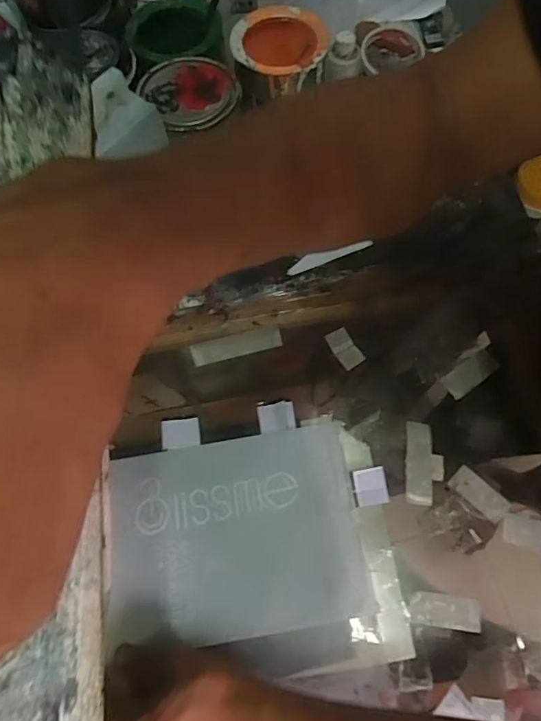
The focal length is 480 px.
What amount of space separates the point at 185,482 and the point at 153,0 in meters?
0.56

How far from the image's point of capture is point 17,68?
168 millimetres

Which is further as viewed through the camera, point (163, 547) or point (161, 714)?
point (163, 547)

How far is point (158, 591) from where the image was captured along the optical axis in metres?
0.47

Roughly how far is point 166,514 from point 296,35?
53.7cm

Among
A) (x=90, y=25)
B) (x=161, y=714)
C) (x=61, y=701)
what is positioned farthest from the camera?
(x=90, y=25)

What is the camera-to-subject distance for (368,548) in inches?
18.55

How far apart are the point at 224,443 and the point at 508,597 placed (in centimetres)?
29.3

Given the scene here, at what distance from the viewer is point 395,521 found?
47.9cm

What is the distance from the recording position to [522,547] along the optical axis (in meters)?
0.47

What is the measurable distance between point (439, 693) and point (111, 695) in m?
0.27

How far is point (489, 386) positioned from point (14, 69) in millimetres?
494

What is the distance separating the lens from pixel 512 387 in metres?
0.51

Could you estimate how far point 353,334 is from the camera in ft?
1.78

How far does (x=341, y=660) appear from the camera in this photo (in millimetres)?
450

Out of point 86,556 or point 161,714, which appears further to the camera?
point 161,714

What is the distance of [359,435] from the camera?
0.51m

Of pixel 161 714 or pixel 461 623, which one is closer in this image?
pixel 161 714

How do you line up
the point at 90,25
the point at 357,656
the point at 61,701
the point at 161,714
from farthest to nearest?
the point at 90,25, the point at 357,656, the point at 161,714, the point at 61,701

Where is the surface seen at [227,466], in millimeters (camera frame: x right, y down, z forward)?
(-42, 103, 501)

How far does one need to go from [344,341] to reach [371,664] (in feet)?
0.96

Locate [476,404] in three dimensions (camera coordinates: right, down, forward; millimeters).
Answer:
(215, 42, 510)

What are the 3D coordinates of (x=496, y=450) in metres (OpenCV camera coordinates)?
(0.227, 0.086, 0.497)
